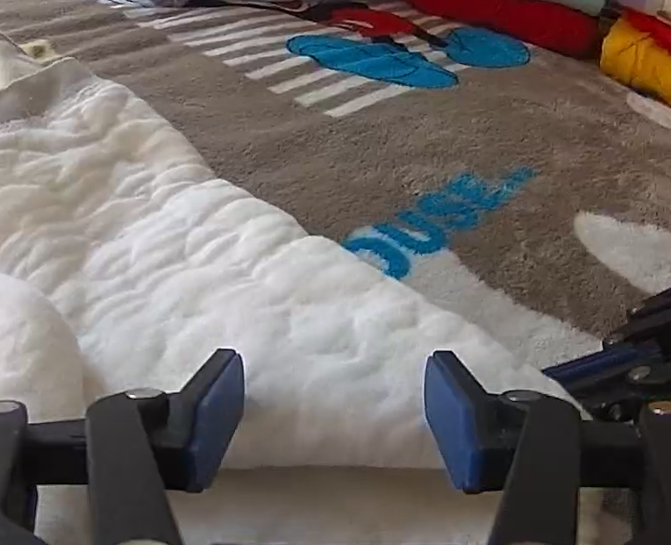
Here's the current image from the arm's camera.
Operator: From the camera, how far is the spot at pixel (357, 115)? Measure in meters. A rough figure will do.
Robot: 0.37 m
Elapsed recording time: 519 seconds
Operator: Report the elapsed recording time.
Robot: 519 seconds
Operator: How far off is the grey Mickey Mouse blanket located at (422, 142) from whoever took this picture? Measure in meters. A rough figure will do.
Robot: 0.36 m
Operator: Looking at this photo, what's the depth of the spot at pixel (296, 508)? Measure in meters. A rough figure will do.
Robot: 0.16 m
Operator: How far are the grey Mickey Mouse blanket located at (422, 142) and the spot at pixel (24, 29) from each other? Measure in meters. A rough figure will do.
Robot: 0.30 m
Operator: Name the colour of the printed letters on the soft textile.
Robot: Blue
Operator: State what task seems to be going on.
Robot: Handling or folding a piece of fabric
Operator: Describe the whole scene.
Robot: A gripper with two open jaws is held over a white, puffy piece of fabric. The fabric lies on a soft, grey-brown textile with a cartoon design, stripes and part of a printed word. Red and yellow items are visible along the top edge, and part of another dark mechanical device shows at the right.
